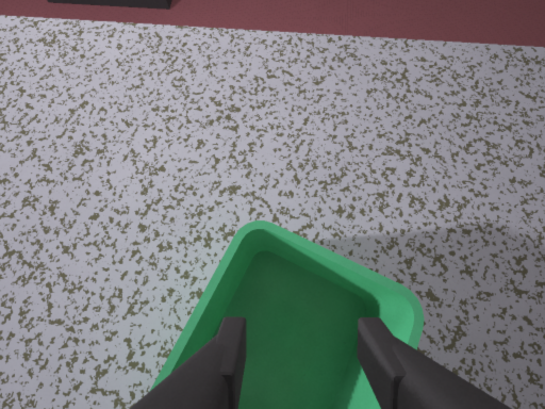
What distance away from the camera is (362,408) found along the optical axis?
15.7 centimetres

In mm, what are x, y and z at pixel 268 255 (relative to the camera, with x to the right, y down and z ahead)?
(-3, 44, 238)

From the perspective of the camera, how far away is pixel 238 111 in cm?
28.8

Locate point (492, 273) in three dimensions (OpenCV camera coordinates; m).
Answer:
(0.187, 0.058, 0.235)

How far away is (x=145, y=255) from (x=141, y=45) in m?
0.24

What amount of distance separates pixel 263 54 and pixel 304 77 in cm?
5.6

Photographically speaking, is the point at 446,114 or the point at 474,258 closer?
the point at 474,258

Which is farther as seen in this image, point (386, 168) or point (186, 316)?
point (386, 168)

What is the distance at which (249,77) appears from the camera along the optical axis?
302mm

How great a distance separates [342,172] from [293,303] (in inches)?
5.08

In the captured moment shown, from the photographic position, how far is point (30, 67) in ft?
1.01

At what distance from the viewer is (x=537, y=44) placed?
122.9 cm

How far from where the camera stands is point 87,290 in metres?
0.23

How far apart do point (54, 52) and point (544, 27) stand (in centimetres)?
188.0

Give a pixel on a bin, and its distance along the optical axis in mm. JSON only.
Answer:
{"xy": [297, 320], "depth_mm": 221}

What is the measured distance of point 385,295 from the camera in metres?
0.17

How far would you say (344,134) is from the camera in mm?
278

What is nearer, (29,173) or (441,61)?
(29,173)
